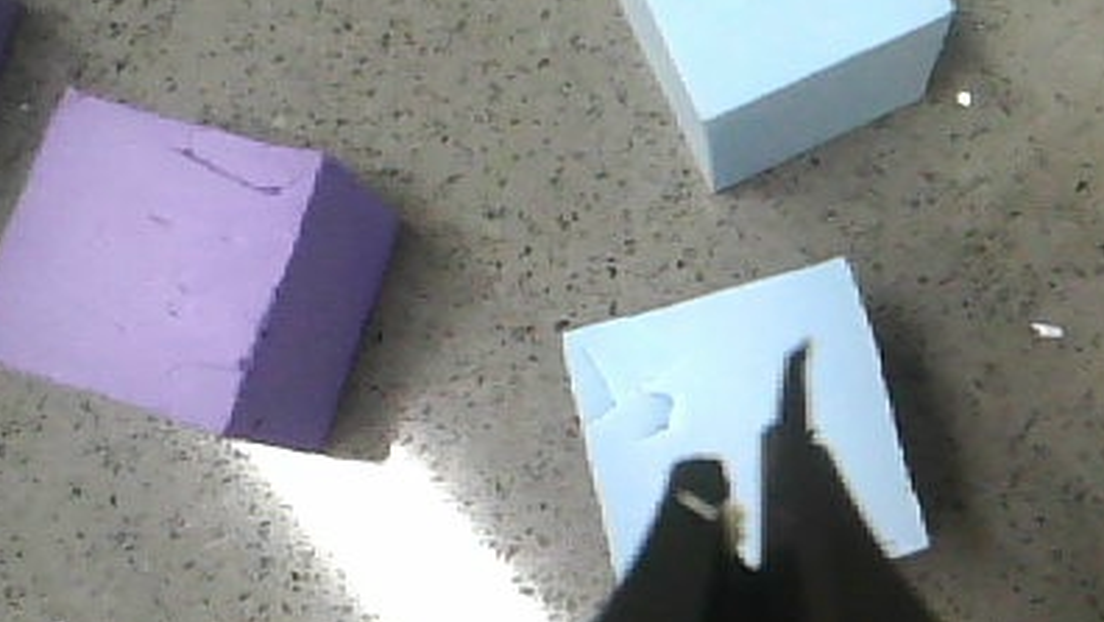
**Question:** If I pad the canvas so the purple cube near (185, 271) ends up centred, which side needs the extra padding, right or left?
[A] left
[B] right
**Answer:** A

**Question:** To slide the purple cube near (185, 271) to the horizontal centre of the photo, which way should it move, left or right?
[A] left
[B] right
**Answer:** B

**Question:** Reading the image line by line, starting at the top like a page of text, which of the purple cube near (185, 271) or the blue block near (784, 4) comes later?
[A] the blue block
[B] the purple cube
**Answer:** B

